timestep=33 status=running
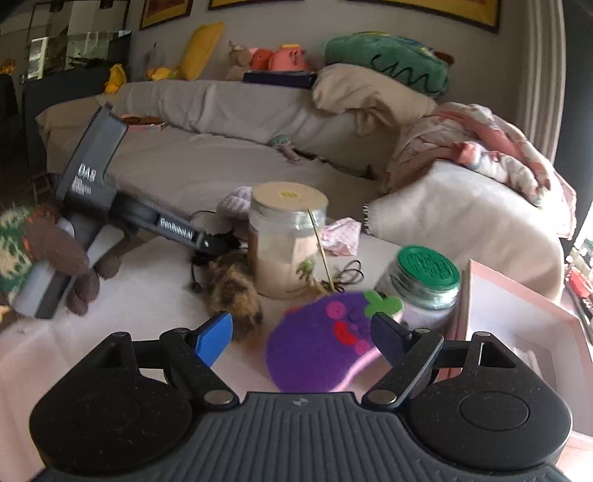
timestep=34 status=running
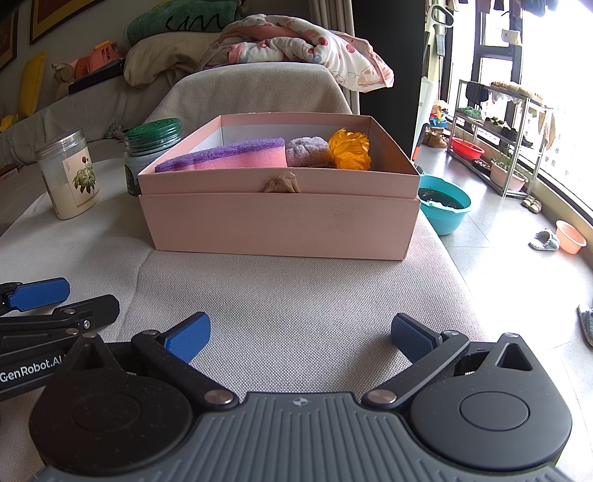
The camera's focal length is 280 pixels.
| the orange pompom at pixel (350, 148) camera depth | 0.21 meters |
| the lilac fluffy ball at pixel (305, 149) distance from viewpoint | 0.26 meters |
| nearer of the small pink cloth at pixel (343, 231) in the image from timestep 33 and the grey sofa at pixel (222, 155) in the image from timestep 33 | The small pink cloth |
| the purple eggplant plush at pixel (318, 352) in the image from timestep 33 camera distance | 0.19 meters |
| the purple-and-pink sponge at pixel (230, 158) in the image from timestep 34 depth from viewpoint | 0.19 meters |
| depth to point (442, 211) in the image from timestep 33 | 0.34 meters |
